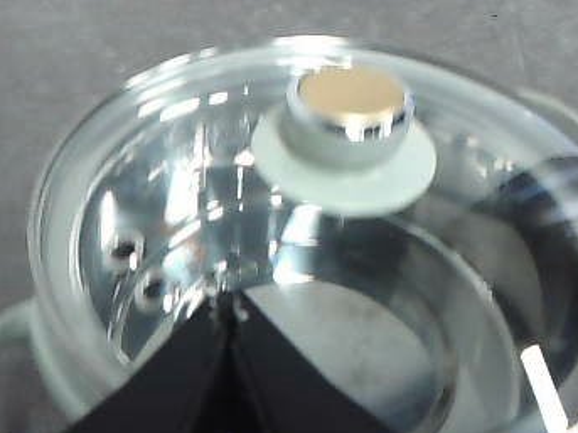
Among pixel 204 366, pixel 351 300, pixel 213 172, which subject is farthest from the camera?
pixel 351 300

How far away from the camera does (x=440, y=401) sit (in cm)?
40.6

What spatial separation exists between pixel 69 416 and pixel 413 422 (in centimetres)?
19.5

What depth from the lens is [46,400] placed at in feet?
1.304

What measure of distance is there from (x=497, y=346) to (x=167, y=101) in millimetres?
197

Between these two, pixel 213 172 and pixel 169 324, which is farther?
pixel 213 172

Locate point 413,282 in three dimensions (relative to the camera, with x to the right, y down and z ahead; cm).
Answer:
(6.7, 3.5, 42.2)

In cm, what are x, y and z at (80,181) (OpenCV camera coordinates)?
(-9.1, -1.5, 32.8)

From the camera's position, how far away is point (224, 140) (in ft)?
1.256

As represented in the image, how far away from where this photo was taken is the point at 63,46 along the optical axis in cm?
62.5

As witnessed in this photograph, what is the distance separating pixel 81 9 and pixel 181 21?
0.302 ft

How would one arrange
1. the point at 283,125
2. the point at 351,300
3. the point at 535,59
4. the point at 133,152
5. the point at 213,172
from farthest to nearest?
the point at 535,59, the point at 351,300, the point at 213,172, the point at 133,152, the point at 283,125

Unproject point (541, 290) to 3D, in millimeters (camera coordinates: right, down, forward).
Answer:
(111, 32, 353)

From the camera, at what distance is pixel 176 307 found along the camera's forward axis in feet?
1.044

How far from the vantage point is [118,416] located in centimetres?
8.8

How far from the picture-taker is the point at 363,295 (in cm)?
44.6

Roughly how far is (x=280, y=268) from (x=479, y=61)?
321 millimetres

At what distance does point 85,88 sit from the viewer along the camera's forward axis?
587 millimetres

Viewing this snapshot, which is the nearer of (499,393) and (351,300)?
(499,393)

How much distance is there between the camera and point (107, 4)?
0.680 metres

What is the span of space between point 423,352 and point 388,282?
0.135 ft

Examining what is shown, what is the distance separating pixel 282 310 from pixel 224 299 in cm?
30.9

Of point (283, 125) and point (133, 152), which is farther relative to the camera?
point (133, 152)
